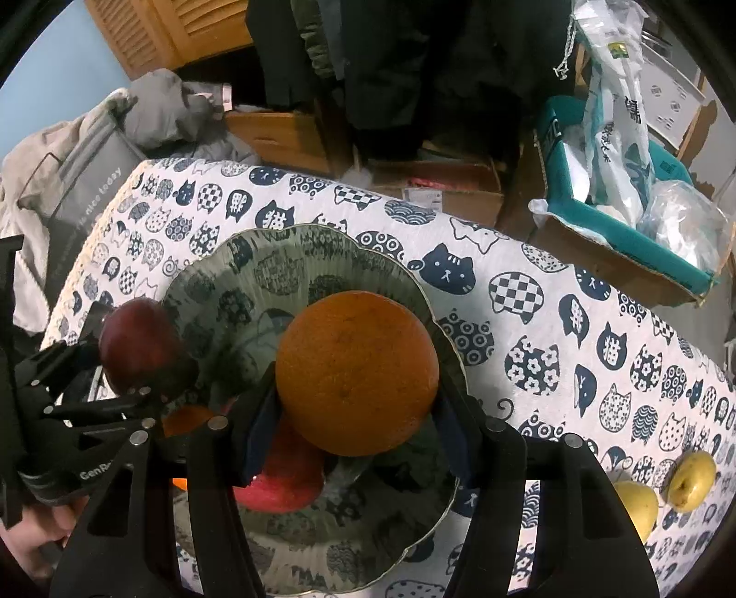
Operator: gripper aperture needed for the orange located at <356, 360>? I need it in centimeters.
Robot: 5.7 centimeters
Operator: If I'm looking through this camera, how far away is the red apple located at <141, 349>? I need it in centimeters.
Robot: 12.9 centimeters
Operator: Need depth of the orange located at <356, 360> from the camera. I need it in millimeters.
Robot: 88 millimeters
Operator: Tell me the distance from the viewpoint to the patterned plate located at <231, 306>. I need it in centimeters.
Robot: 23.2 centimeters
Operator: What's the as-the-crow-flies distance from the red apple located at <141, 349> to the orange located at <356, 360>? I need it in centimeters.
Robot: 13.1 centimeters
